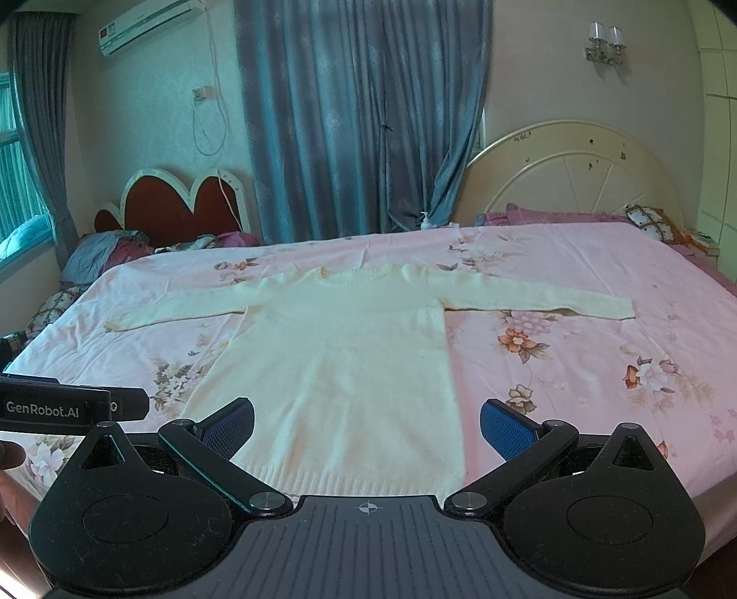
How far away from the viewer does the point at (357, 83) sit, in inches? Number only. 59.6
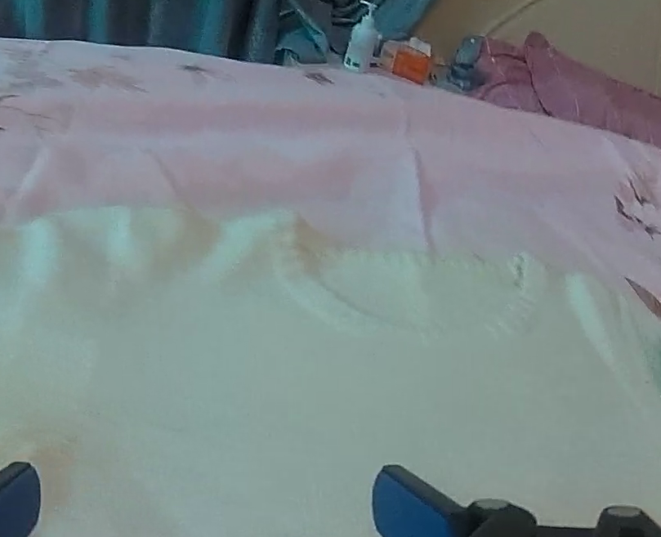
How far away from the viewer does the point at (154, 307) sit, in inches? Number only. 10.1
